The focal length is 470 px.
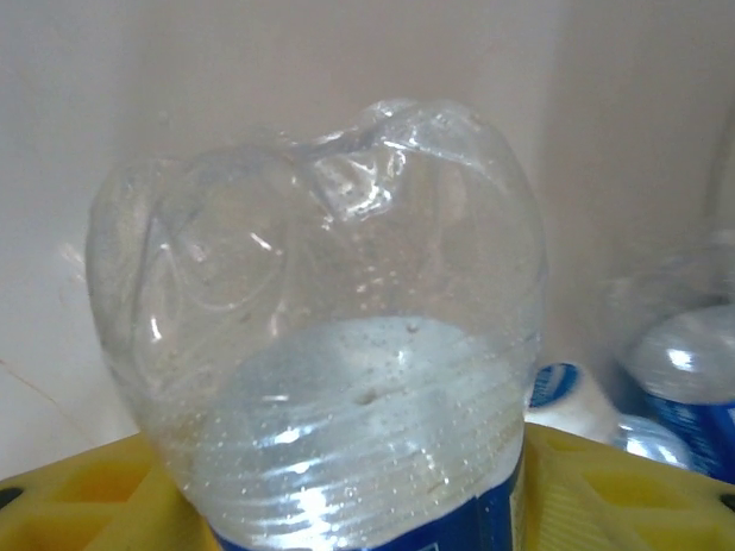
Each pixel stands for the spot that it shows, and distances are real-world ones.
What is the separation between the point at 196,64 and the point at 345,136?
0.060m

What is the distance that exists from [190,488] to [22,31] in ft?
0.585

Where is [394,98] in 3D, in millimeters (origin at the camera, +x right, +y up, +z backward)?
(10, 68, -180)

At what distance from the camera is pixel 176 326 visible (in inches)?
7.06

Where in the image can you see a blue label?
[467, 533]

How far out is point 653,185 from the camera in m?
0.197

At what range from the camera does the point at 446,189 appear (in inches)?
7.50

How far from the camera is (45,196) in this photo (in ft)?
0.559

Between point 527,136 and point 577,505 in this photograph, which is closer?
point 577,505

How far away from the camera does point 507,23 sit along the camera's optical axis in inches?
7.14

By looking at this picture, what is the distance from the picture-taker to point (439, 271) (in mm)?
193

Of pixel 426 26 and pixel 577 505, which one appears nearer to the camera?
pixel 577 505

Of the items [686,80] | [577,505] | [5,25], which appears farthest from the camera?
[686,80]

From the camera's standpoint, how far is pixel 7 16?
161 millimetres

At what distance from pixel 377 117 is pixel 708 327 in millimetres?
137

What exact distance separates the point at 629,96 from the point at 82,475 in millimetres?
219

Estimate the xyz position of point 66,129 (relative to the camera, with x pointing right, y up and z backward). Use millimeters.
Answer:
(-110, 53, -168)

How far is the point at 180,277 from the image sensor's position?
18.1 cm
